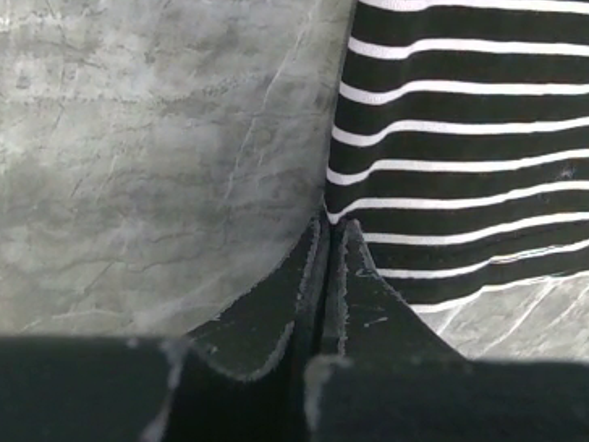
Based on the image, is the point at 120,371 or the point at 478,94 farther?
the point at 478,94

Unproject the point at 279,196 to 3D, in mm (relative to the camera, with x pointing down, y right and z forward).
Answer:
(-6, -3, 144)

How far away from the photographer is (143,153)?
0.128 meters

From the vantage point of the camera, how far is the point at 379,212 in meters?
0.151

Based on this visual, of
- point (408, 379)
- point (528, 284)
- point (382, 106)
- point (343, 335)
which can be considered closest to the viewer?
point (408, 379)

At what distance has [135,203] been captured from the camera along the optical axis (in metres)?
0.133

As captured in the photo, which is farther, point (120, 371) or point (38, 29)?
point (38, 29)

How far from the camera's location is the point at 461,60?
5.21 inches

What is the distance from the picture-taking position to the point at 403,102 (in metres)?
0.134

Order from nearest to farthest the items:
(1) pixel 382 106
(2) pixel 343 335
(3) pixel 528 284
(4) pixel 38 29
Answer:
(2) pixel 343 335
(4) pixel 38 29
(1) pixel 382 106
(3) pixel 528 284

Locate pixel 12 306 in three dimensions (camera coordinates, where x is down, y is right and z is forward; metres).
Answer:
(0.017, -0.058, 0.138)

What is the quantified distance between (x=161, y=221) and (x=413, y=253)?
0.206 ft

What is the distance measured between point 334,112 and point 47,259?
6.6cm

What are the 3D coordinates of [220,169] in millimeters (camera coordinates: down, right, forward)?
(-11, -15, 135)

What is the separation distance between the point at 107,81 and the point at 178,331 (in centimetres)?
6.5

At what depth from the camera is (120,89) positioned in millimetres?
119

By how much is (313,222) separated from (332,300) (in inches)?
1.79

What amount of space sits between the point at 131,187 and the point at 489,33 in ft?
0.267

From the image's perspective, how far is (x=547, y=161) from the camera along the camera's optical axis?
157mm

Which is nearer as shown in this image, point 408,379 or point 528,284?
point 408,379

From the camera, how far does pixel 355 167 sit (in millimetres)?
139

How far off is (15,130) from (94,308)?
4.5 centimetres

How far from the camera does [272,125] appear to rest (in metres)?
0.133
